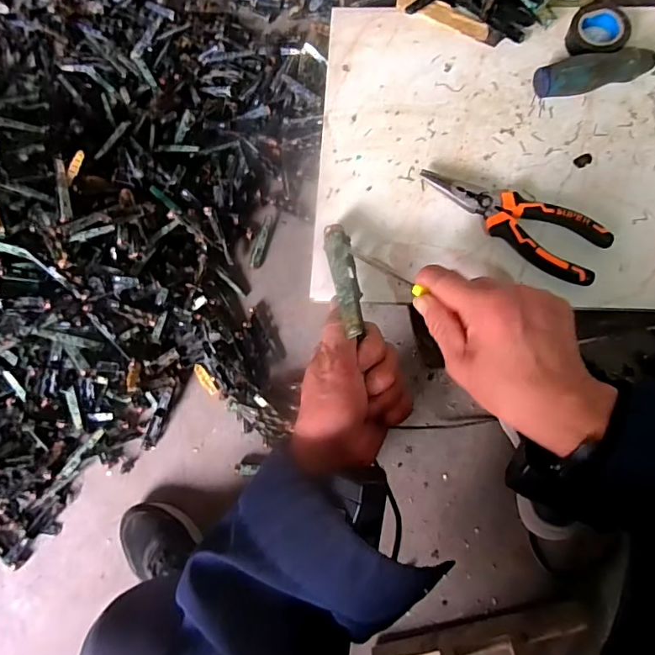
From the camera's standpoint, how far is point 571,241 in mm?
375

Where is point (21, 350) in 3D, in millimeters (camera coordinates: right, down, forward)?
(-446, 31, 756)

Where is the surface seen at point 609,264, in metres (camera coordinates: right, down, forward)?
(0.231, -0.052, 0.368)

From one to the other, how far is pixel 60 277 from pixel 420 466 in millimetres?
620

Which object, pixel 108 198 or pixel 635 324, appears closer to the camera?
pixel 635 324

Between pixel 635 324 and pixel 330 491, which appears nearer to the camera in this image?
pixel 330 491

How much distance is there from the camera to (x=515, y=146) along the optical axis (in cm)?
39.5

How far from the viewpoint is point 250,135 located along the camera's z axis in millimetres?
893

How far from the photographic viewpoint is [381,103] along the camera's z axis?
41.6 cm

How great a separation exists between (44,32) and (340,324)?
104.7 centimetres

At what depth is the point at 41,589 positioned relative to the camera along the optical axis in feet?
2.601

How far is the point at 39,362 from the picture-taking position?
772 millimetres

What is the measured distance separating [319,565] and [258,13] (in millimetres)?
1046

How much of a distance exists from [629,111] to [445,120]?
0.163m

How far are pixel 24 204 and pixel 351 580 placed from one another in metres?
0.727

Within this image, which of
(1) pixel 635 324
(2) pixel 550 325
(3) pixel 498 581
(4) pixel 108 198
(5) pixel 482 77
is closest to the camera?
(2) pixel 550 325

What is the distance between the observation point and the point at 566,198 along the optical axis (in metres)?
0.380

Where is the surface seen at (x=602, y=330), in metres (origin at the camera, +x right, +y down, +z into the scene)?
(0.223, 0.003, 0.367)

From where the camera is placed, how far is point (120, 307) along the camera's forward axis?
0.796 m

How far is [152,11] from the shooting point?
3.193ft

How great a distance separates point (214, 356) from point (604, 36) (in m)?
0.677

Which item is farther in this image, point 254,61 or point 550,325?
point 254,61

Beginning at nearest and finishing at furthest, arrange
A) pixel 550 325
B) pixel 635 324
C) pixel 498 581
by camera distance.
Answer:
1. pixel 550 325
2. pixel 635 324
3. pixel 498 581
